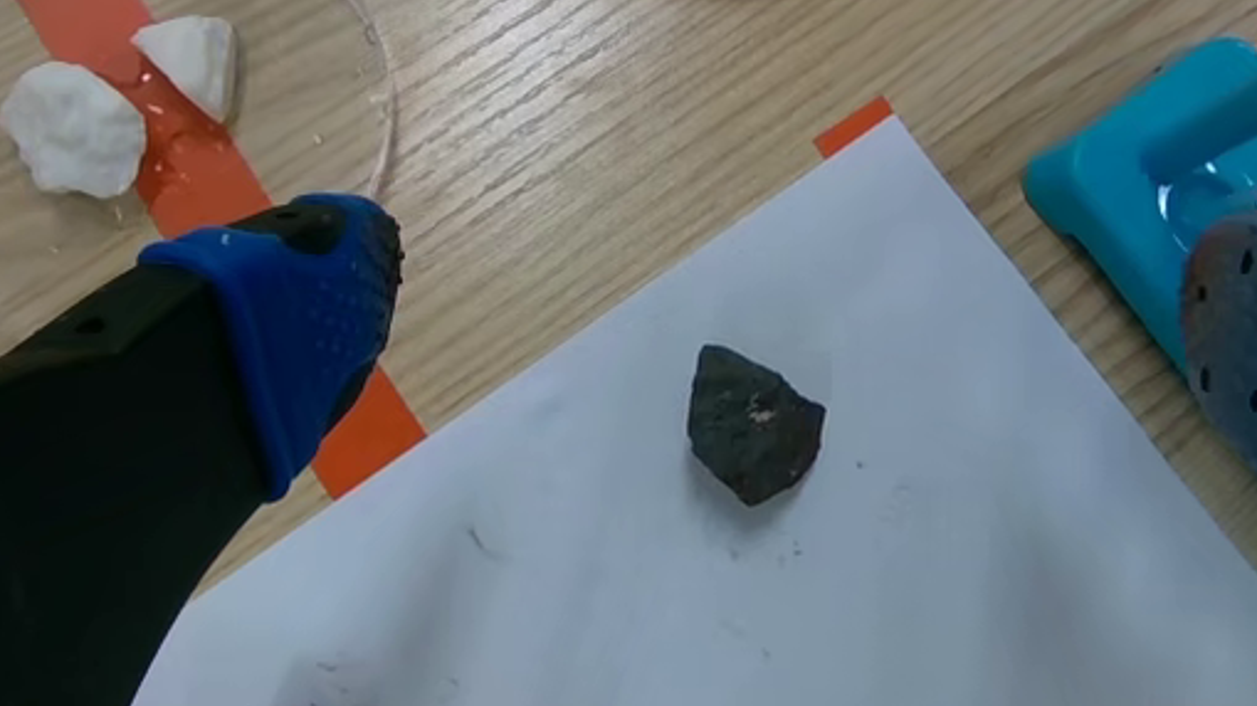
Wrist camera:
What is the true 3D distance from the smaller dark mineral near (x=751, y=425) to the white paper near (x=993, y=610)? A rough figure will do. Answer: approx. 6 centimetres
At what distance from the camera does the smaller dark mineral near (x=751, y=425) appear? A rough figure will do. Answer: approx. 17 centimetres
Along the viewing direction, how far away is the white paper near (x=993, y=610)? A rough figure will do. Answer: approx. 18 centimetres
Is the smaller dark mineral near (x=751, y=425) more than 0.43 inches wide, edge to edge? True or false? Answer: true
